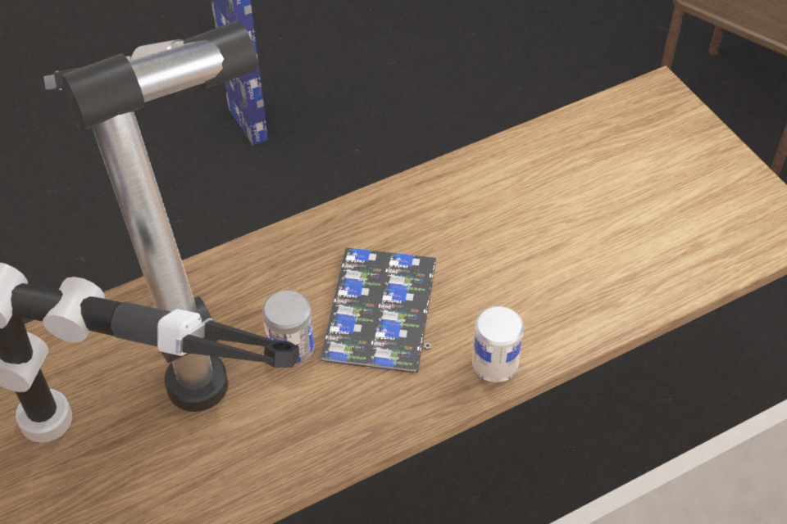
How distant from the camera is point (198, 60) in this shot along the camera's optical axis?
5.130 feet

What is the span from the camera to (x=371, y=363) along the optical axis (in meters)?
1.855

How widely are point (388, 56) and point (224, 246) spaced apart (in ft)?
5.687

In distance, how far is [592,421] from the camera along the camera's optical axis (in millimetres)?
2810

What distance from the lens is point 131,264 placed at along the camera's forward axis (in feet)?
10.218

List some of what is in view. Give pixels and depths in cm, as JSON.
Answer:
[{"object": "nut", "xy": [282, 354], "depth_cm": 146.3}, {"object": "can", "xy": [497, 344], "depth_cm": 176.0}]

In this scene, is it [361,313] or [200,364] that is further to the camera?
[361,313]

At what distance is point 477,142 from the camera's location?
217.0cm

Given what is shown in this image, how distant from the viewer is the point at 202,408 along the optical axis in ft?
5.923

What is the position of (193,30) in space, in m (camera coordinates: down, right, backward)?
(-0.731, -0.633, -3.698)

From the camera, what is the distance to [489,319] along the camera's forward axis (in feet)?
5.858

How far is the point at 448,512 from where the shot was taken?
8.741 feet

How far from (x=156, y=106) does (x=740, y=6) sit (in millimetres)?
1679

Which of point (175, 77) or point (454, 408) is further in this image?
point (454, 408)

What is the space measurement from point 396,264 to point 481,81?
168.2 centimetres

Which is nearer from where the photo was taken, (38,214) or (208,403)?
(208,403)

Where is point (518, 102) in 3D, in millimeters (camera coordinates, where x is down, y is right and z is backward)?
(-475, 372, -3488)

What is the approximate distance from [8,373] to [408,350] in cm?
60.9
